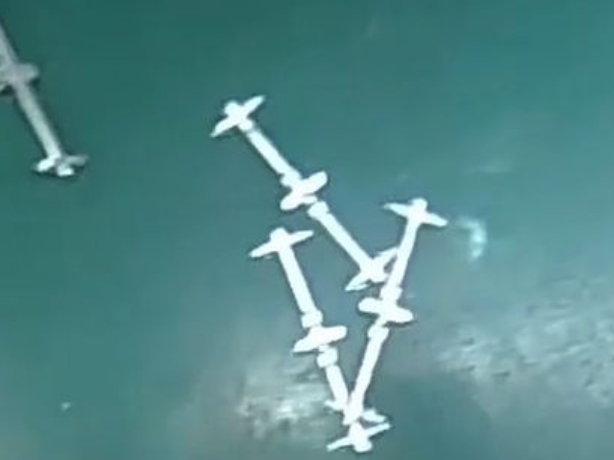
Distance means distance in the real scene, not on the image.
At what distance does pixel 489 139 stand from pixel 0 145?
15.2cm

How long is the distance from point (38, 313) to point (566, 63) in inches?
7.26

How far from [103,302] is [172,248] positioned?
2.7 cm

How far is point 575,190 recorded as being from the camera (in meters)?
0.379

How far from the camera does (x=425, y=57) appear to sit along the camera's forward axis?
0.385 m

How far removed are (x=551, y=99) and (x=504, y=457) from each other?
11.5cm

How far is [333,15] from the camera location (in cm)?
38.7

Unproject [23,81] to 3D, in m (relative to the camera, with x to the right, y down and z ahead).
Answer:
(-0.087, -0.046, 0.382)

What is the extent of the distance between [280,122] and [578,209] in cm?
9.8

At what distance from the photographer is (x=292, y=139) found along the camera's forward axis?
38.0 cm

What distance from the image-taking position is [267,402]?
0.368 m

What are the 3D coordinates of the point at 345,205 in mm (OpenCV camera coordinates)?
(12, -8, 376)

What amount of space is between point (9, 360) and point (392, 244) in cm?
12.3

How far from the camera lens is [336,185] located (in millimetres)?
378

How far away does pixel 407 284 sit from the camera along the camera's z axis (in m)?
0.370

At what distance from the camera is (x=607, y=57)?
1.265ft

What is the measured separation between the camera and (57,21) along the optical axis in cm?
39.0

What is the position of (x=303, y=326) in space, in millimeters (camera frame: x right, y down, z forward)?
(-1, 30, 369)
